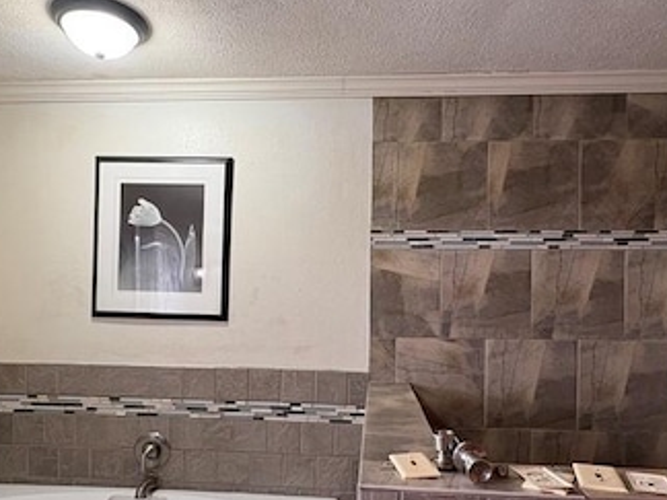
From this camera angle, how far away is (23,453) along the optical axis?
2.18 m

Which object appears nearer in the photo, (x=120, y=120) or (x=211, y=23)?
(x=211, y=23)

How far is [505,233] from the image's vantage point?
2147 millimetres

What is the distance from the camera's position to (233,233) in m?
2.24

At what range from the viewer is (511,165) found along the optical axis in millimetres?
2175

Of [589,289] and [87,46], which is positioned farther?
[589,289]

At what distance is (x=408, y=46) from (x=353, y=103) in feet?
1.24

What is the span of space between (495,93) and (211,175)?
119 centimetres

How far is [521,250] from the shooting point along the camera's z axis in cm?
213

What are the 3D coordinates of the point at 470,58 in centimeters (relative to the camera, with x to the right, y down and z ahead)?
(50, -67, 205)

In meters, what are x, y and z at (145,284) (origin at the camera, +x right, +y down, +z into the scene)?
(-0.79, 0.16, 2.23)

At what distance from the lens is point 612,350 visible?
6.77 ft

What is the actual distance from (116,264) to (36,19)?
906 mm

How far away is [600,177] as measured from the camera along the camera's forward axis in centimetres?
215

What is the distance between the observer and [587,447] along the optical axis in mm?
2020

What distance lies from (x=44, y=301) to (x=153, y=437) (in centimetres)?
76

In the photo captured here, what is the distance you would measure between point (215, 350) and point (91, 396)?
1.84 feet

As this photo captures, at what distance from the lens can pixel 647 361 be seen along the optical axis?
205cm

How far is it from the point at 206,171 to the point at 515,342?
1.44 metres

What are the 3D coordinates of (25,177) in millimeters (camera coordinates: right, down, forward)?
(-1313, -285, 2327)
